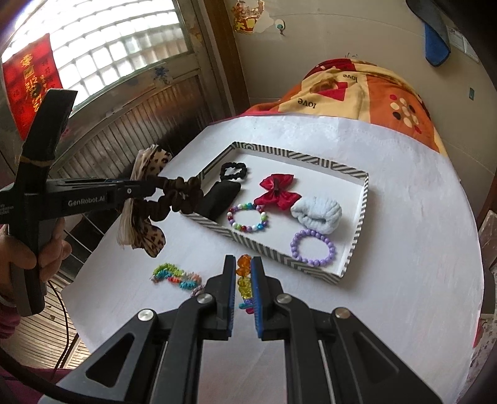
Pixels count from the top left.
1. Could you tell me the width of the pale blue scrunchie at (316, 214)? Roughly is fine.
5 centimeters.
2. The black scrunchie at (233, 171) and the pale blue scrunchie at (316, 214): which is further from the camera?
The black scrunchie.
